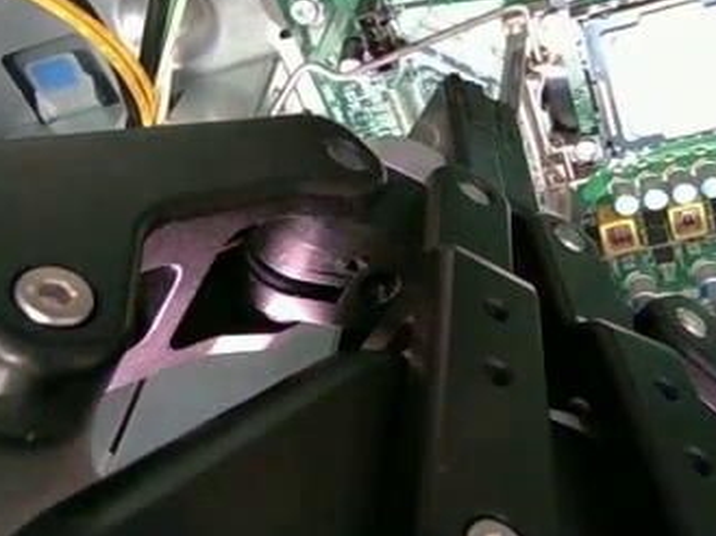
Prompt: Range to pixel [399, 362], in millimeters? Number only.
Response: 90

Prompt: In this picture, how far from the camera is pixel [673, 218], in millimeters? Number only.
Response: 220

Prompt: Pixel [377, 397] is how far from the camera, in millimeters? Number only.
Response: 84

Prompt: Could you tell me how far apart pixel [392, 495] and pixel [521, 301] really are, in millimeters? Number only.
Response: 33

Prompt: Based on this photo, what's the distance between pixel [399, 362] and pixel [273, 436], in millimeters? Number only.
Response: 19

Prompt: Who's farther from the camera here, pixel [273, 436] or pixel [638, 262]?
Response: pixel [638, 262]

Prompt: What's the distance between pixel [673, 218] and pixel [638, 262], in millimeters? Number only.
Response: 24

